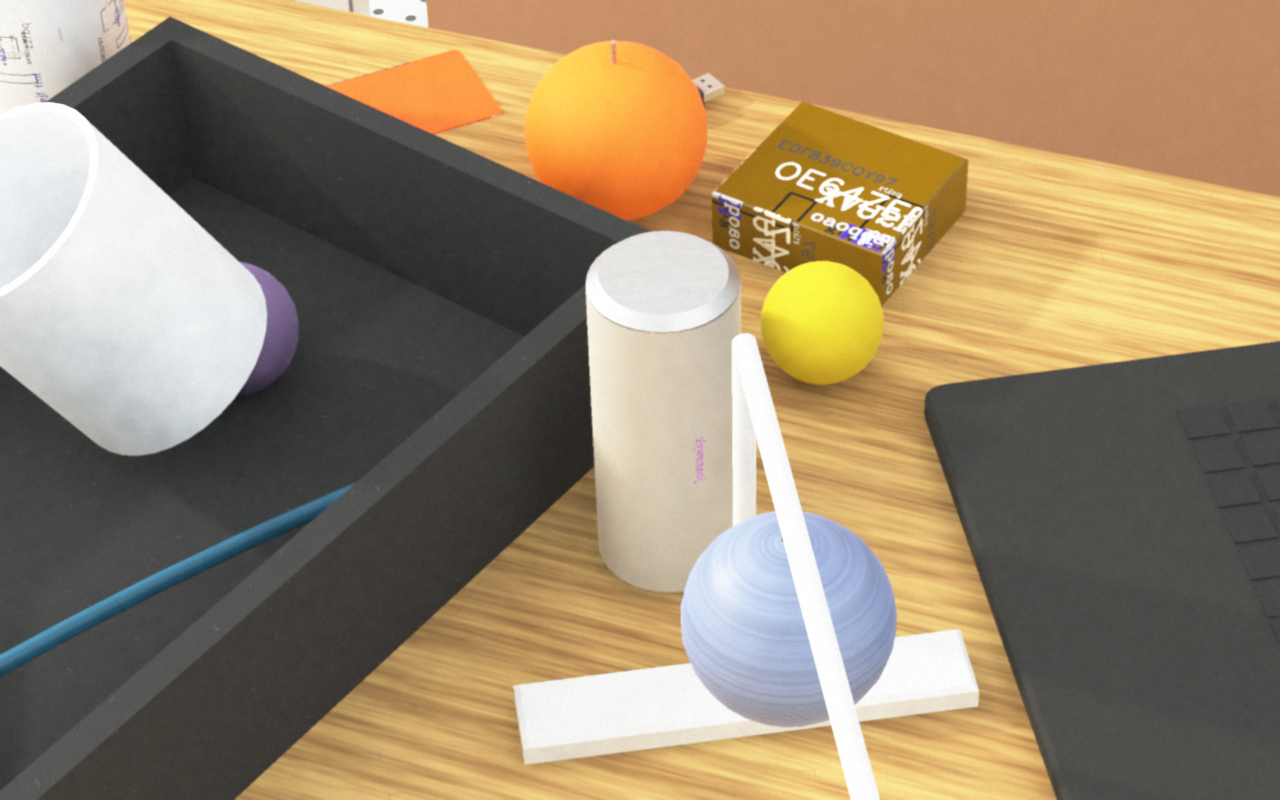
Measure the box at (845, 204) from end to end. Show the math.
Actual size ≈ 8.9 cm
Edges: (738, 167), (941, 238)
Apparent size = √((941 - 738)² + (238 - 167)²) = 215 px
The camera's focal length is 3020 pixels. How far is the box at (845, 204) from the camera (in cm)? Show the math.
Distance from the camera = focal length × actual size / apparent size = 3020 × 8.9 / 215 = 125.0 cm
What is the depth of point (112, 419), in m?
1.10
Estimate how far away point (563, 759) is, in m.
1.04
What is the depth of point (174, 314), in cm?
108.5
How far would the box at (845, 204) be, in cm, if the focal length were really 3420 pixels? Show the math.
Distance from the camera = focal length × actual size / apparent size = 3420 × 8.9 / 215 = 141.6 cm
